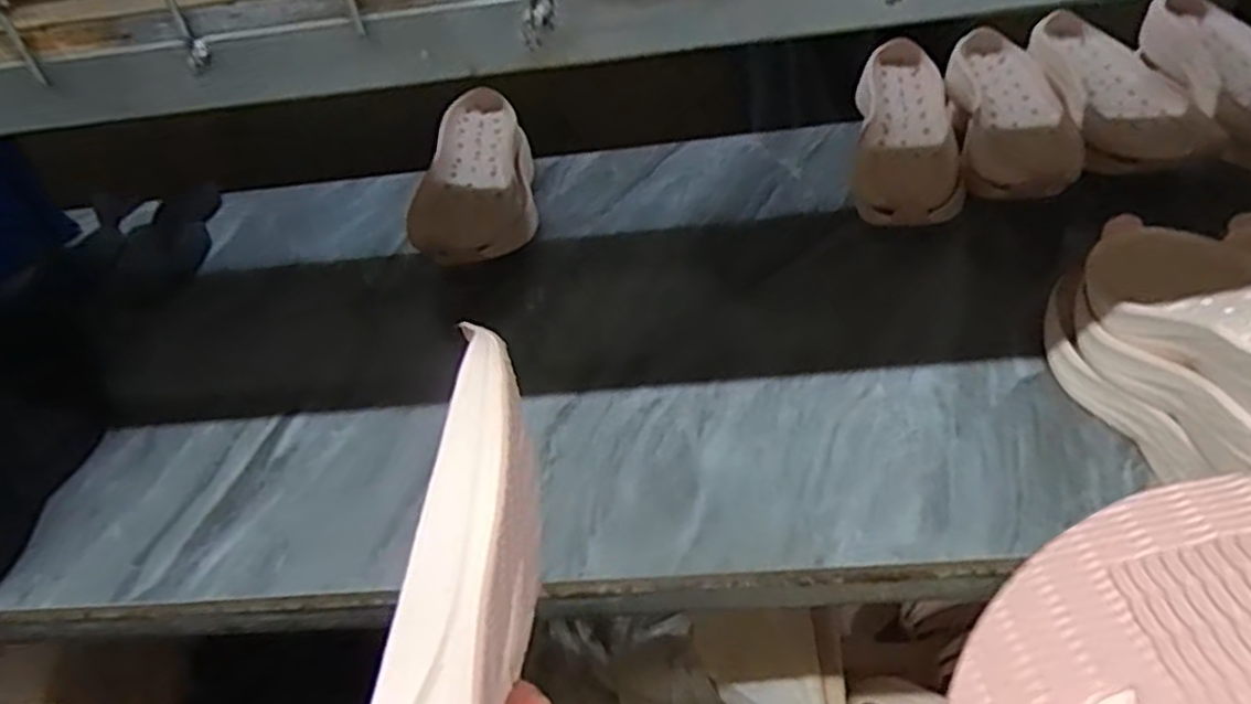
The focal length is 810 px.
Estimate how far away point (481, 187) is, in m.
0.870
